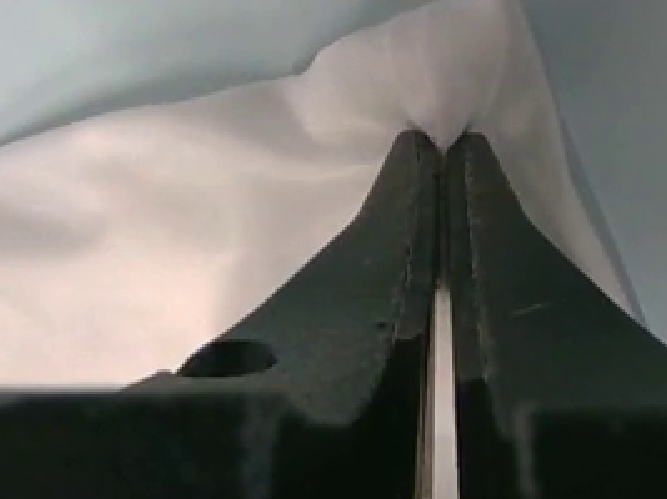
**Figure out whether pixel (28, 338) or pixel (321, 283) is nearer the camera. Answer in a sentence.**
The nearer one is pixel (321, 283).

**Tell me the distance from the viewpoint to pixel (550, 178). A rough figure will do. Tell me briefly.**
Approximately 0.14 metres.

**How far does pixel (93, 23) lie from the point of view of this shot? A rough figure will do. Answer in a sentence.**
It's about 0.17 metres away.

